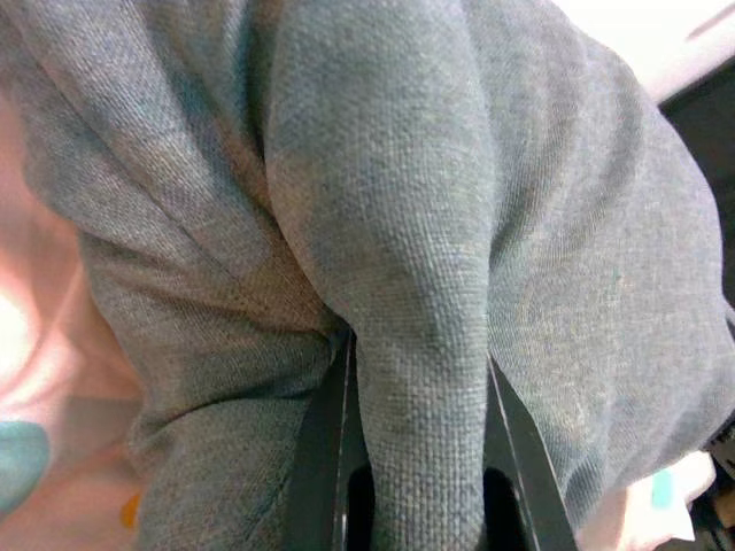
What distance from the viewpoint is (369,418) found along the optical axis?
2.68 inches

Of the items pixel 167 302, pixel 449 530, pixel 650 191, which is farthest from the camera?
pixel 650 191

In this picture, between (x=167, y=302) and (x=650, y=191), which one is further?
(x=650, y=191)

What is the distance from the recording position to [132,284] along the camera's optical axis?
9.6 centimetres

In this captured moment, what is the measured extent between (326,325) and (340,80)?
0.049 m

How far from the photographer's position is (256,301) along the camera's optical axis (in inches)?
3.64

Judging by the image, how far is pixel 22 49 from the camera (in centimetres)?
8.5

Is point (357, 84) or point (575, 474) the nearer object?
point (357, 84)

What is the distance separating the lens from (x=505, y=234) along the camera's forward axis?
0.322 ft

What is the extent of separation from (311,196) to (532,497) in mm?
51

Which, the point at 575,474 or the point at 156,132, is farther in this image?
the point at 575,474

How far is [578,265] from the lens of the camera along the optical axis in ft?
0.356

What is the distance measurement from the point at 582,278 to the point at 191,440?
0.306 ft

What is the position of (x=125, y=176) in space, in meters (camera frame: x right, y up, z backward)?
(-0.046, 0.018, -0.087)

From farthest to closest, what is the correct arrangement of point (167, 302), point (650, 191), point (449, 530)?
point (650, 191) → point (167, 302) → point (449, 530)

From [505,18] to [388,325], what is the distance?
8.2 centimetres

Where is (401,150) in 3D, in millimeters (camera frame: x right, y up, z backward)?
(4, 16, -62)

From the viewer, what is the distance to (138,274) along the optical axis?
0.094m

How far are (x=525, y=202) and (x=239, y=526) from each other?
0.084 m

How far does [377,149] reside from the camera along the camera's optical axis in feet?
0.204

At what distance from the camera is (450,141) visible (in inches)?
2.55

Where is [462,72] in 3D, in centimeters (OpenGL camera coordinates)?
(1.4, 3.0, -6.9)

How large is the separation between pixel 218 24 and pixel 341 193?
0.126 ft
